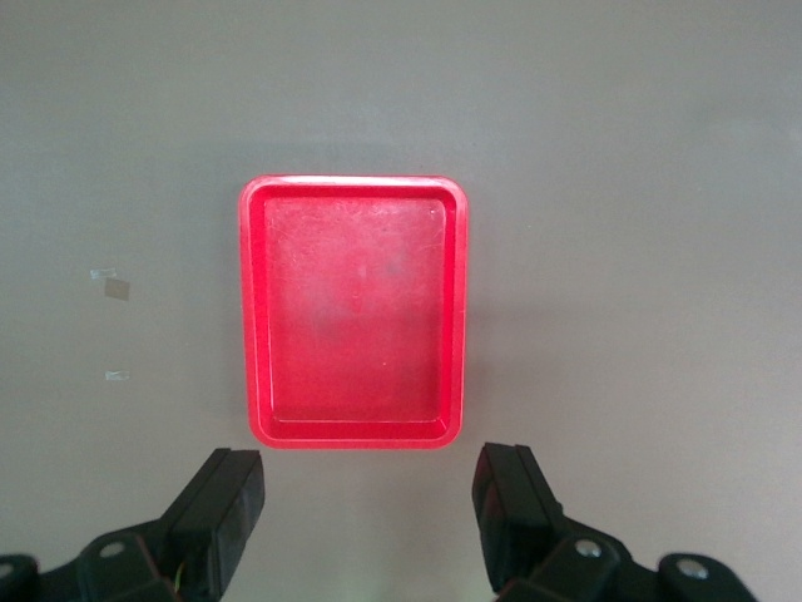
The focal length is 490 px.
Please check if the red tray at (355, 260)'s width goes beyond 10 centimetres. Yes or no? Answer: yes
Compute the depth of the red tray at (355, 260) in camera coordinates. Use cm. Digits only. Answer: 59.4
